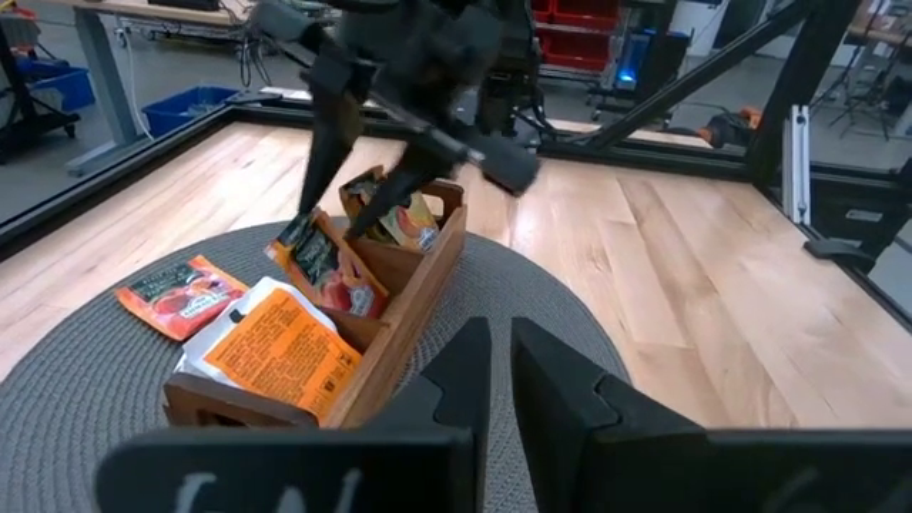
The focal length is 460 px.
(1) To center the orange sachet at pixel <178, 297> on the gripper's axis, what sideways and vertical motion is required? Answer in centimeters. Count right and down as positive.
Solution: [-20.7, 7.8]
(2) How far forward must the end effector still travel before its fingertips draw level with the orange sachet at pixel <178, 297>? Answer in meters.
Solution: 0.195
